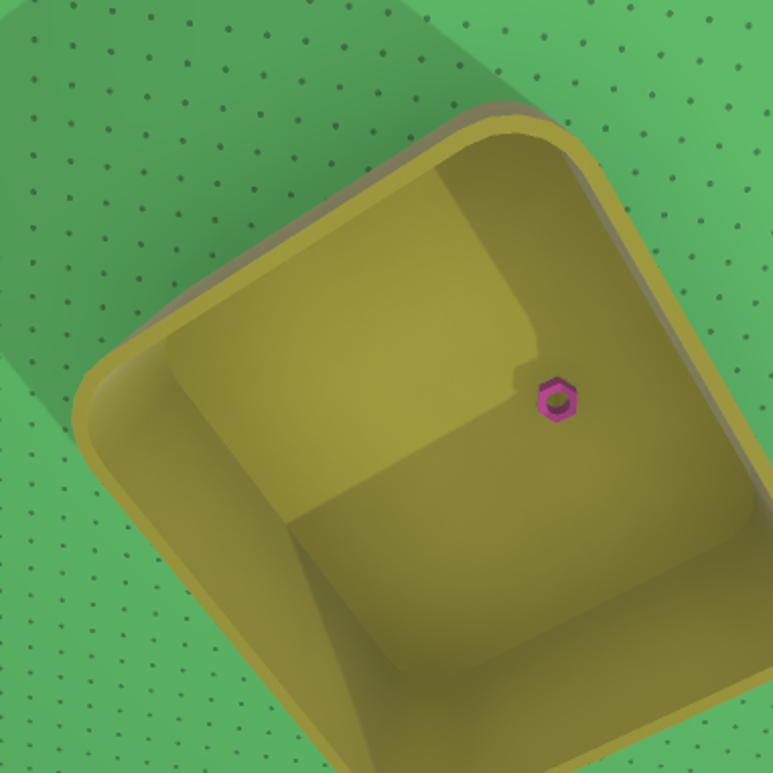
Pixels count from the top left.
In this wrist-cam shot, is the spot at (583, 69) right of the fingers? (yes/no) Yes
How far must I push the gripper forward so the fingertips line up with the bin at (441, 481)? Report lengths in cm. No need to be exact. That'd be 13 centimeters.
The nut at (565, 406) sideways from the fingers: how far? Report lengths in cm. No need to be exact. Something like 4 centimeters right.
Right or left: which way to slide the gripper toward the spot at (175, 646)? The answer is left.
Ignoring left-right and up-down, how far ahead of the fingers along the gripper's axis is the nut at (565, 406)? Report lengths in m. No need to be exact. Close to 0.13 meters.
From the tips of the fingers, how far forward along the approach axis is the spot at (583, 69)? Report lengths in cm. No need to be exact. About 13 centimeters, forward only.
